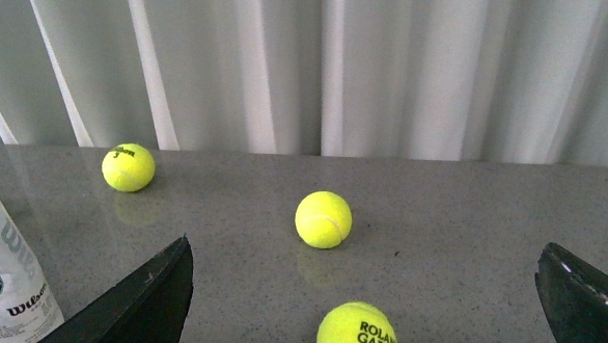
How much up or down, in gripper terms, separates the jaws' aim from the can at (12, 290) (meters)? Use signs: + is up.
-0.169
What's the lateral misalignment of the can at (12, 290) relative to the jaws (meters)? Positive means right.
-0.241
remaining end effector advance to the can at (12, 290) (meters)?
0.139
